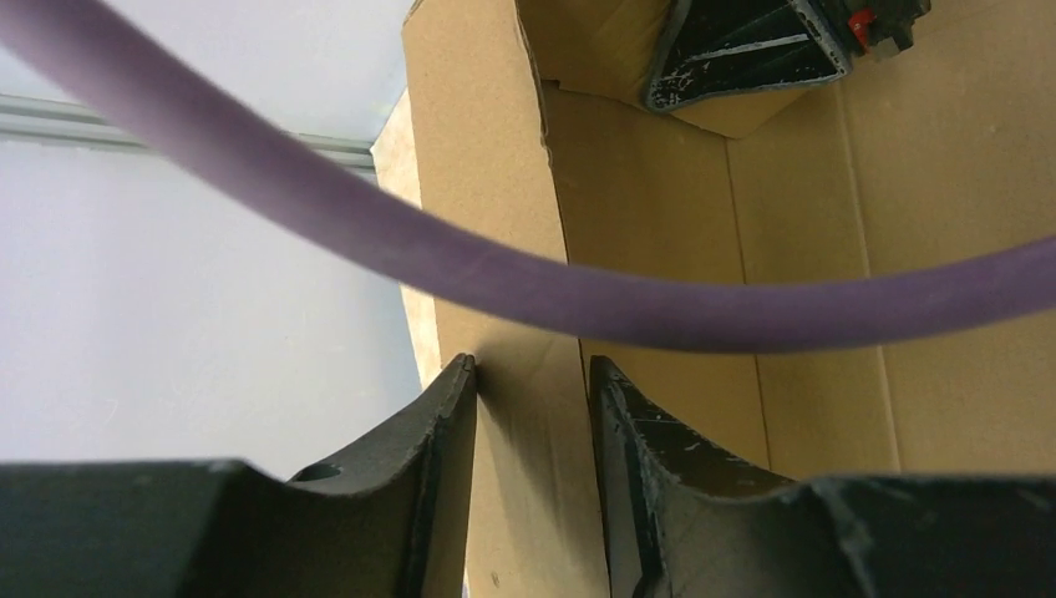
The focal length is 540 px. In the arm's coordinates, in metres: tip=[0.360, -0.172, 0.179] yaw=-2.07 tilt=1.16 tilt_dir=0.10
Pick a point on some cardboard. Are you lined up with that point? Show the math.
Cardboard: pixel (889, 180)
Where the gripper would land if it went straight down: (536, 369)
Offset right in the picture ≈ 0.032 m
Offset up in the picture ≈ 0.069 m
Picture right, in the arm's axes = (cos(yaw), sin(yaw)) = (cos(-2.07), sin(-2.07)) = (-0.479, -0.878)
Picture up, in the arm's axes = (-sin(yaw), cos(yaw)) = (0.878, -0.479)
Move = offset right × picture right + offset up × picture up = 0.032 × (-0.479, -0.878) + 0.069 × (0.878, -0.479) = (0.045, -0.061) m
Target = tip + move = (0.360, -0.172) + (0.045, -0.061) = (0.405, -0.233) m
Length of the move = √(0.045² + (-0.061)²) = 0.076 m
Lined up (within 0.02 m)? 0.076 ≥ 0.02, so no
